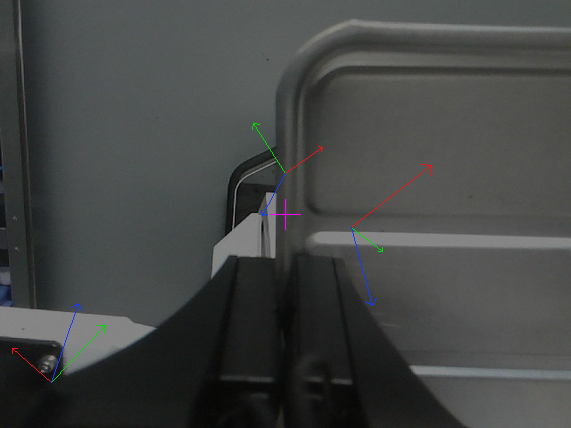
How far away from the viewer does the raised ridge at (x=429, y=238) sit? I'd estimate 122 millimeters.
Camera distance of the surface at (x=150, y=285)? It's roughly 1063 millimeters from the lens.
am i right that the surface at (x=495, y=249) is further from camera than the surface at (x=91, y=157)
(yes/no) no
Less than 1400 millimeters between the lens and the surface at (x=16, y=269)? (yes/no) yes
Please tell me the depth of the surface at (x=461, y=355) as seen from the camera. 135 millimeters from the camera.
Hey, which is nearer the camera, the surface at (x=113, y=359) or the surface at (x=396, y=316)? Should be the surface at (x=113, y=359).
